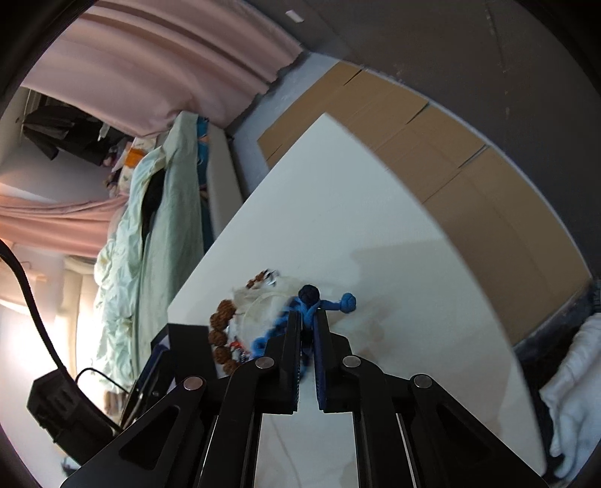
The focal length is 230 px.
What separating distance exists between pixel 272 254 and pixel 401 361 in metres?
0.147

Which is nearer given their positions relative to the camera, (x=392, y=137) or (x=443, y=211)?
(x=443, y=211)

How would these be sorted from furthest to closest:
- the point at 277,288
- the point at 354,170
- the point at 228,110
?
the point at 228,110 → the point at 277,288 → the point at 354,170

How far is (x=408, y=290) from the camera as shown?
0.422ft

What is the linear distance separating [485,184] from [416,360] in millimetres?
557

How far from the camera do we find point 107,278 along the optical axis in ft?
3.690

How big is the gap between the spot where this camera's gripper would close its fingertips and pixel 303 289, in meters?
0.022

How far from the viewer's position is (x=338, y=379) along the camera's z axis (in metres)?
0.072

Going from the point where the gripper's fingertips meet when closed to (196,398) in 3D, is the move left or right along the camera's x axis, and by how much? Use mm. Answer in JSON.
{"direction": "left", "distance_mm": 34}

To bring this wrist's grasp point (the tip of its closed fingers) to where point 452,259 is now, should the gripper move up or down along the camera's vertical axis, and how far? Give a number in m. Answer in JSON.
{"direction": "up", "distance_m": 0.036}

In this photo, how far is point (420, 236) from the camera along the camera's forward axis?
128 mm

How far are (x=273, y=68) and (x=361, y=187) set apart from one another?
151.2 centimetres

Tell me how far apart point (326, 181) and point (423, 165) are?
52.1 centimetres

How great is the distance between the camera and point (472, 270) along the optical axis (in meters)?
0.429

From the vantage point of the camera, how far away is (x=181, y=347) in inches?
9.29

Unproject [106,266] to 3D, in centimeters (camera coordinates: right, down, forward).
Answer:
(-132.9, 5.1, 113.9)

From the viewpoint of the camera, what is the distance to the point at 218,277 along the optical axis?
0.281m

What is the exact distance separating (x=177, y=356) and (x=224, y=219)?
23.36 inches

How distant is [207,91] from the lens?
1.073 metres

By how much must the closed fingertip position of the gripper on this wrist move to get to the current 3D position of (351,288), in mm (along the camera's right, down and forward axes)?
(31, -16, 28)

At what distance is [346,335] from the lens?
152mm

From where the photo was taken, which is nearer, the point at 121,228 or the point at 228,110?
the point at 121,228

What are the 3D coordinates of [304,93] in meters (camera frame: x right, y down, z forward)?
(0.000, -0.887, 1.014)

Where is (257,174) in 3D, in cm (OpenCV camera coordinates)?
(-23.7, -42.4, 110.2)

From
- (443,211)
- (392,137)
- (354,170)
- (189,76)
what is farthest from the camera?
(189,76)

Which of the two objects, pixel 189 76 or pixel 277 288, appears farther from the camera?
pixel 189 76

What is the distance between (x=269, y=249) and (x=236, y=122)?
1621 millimetres
